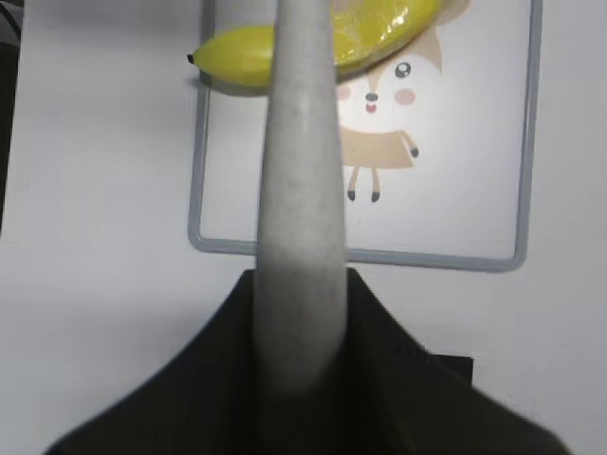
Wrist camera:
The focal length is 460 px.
Looking at this photo, what's the depth of the surface at (572, 227)? Answer: 0.306 m.
Tell me how far into the scene the surface at (174, 176) sits, measured from the camera. Answer: 0.308 m.
camera distance: the surface at (391, 25) less than the surface at (327, 121)? Answer: No.
Looking at this photo, what's the depth of the surface at (93, 122)? Answer: 0.308 m.
what is distance of the surface at (173, 256) to the camera Answer: 0.308 m.
How far do you reckon the surface at (174, 176) is from the surface at (93, 122)? Answer: 0.064 m.
depth of the surface at (13, 95) Answer: 0.319 m.
